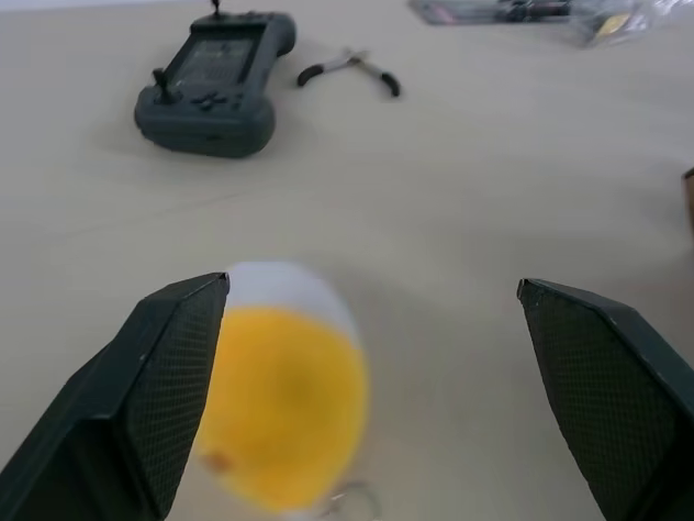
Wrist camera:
Question: Please report the distance between the lens and the spot at (243, 92). [metres] Round it. Tell me briefly.
Answer: 0.30 m or so.

Question: Need depth of the spot at (590, 473) from the camera. [metres] Round it. Tell me briefly.
Answer: Close to 0.07 m.

Question: How far back from the lens is the spot at (612, 399)? [metres] Round it. Tell me briefly.
Answer: About 0.07 m.

Question: Find the difference in distance from the camera, the spot at (489, 17) versus the spot at (558, 416). [metres] Round it. Tell me briefly.
Answer: Approximately 0.45 m.

Question: Next, the distance between the spot at (612, 399) and the spot at (558, 416). [metres] Round it. Tell me briefly.
Answer: Around 0.02 m, point to point.

Question: Estimate depth: the spot at (198, 336). [metres] Round it. Tell me briefly.
Answer: Approximately 0.08 m.

Question: what is distance of the spot at (633, 433) to the camera
[metres] Round it. Answer in a sentence.
Answer: It's about 0.06 m away.

